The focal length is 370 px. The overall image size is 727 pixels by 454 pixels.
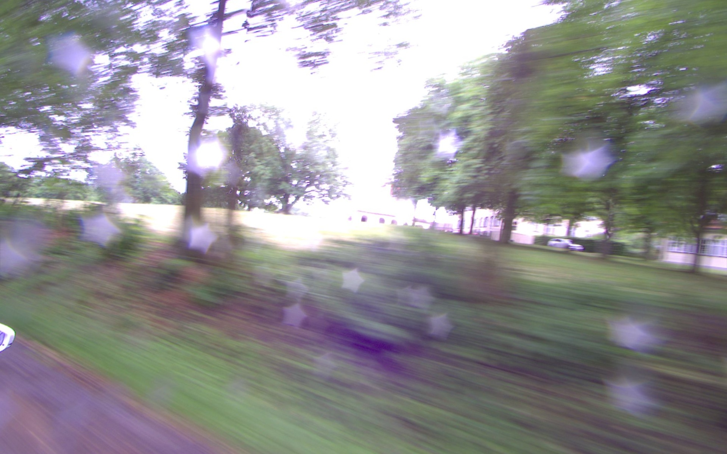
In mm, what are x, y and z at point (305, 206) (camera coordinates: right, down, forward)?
(-11361, -5771, 71404)

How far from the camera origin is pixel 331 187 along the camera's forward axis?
71.1 meters

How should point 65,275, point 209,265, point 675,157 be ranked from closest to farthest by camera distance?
point 675,157
point 209,265
point 65,275

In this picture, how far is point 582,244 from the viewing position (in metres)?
50.8

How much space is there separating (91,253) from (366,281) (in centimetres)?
777

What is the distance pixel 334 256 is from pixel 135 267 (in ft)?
13.0

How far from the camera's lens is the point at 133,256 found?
6.95 metres

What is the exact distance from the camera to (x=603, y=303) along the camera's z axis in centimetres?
464

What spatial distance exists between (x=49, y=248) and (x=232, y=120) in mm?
6373

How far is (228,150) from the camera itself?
19.7 feet

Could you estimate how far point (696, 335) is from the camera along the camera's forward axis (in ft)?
12.0

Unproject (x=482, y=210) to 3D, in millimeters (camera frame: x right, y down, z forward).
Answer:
(1510, -327, 4803)

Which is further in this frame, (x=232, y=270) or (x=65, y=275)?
(x=65, y=275)

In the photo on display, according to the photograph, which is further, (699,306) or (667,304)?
(667,304)

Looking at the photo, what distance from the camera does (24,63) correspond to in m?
4.56

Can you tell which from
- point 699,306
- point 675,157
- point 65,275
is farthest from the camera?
point 65,275

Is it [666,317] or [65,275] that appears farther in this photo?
[65,275]

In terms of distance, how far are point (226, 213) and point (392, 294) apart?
312 cm

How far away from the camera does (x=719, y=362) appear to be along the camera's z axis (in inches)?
135

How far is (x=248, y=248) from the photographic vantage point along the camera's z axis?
26.0 feet

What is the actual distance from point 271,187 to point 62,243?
62.2 metres

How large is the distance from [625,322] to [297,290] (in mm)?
4110

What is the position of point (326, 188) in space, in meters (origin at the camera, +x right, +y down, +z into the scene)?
(-7.63, -9.34, 74.22)
